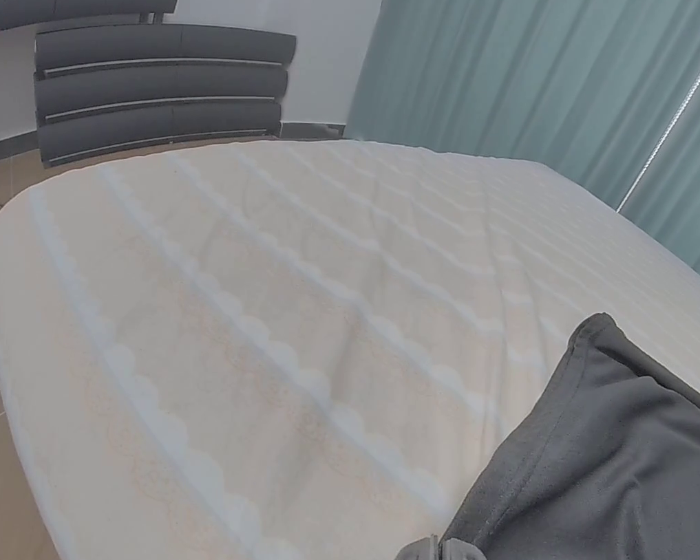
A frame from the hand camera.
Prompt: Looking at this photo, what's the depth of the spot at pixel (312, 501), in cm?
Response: 15 cm.

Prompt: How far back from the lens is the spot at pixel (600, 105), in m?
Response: 1.22 m.

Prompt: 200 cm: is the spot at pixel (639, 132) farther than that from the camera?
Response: no

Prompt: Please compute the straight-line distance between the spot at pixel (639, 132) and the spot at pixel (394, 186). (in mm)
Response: approx 1334 mm

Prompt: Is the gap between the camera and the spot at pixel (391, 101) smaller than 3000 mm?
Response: yes

